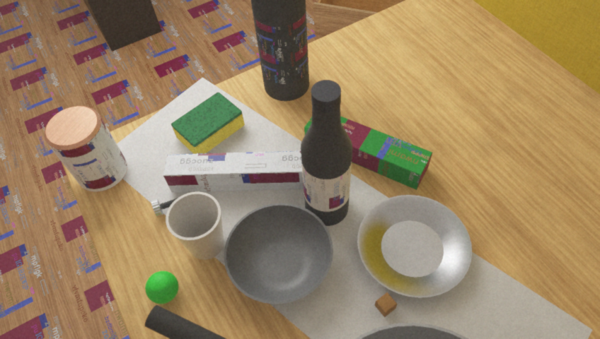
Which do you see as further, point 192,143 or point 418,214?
point 192,143

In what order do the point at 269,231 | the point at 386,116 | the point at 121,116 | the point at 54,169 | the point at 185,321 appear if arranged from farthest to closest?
the point at 121,116
the point at 54,169
the point at 386,116
the point at 269,231
the point at 185,321

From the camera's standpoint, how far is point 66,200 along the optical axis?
1727 mm

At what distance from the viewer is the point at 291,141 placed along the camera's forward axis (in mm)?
741

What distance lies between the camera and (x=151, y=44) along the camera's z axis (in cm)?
218.0

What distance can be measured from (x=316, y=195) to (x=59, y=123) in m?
0.35

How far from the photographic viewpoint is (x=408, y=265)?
2.016 feet

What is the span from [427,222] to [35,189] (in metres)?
1.59

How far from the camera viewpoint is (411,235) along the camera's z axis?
2.092 feet

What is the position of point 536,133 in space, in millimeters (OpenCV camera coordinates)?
(355, -55, 728)

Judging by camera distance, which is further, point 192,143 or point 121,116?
point 121,116

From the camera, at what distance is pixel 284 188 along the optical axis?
690mm

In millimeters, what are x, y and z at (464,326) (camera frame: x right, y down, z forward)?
(194, 185, 572)

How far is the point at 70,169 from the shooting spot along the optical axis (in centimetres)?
65.9

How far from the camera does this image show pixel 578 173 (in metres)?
0.69

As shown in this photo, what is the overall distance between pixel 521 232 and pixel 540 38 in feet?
1.21

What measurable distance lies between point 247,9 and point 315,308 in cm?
194.7
